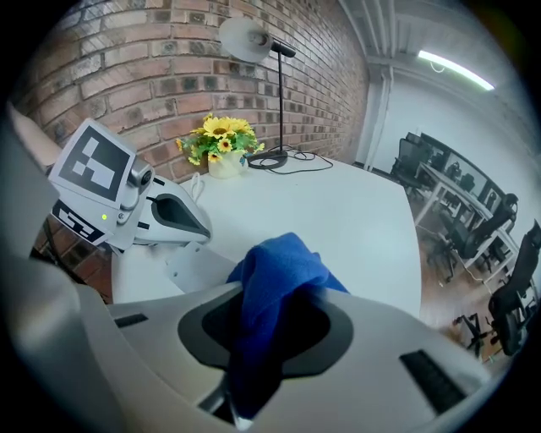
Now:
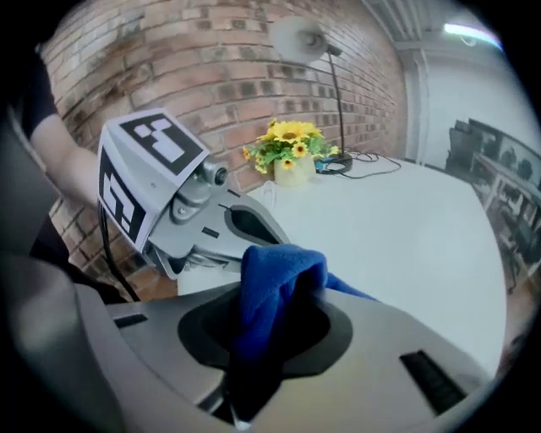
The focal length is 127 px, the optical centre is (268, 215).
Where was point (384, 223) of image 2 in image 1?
[288, 212]
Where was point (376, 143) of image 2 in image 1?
[323, 144]
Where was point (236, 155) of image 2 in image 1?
[172, 146]
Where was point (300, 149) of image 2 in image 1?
[226, 144]
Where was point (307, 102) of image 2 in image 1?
[250, 99]
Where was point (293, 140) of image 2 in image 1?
[220, 136]
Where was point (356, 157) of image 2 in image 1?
[293, 155]
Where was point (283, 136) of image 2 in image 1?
[214, 131]
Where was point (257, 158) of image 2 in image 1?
[192, 150]
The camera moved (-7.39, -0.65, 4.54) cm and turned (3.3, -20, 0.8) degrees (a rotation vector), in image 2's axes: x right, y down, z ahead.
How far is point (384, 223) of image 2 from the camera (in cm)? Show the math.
Match in image 1: (288, 212)
Lens distortion: too large to triangulate
Estimated depth: about 17.1 cm
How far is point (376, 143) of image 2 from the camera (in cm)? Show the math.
Match in image 1: (323, 144)
Lens distortion: too large to triangulate
Estimated depth: about 79.6 cm
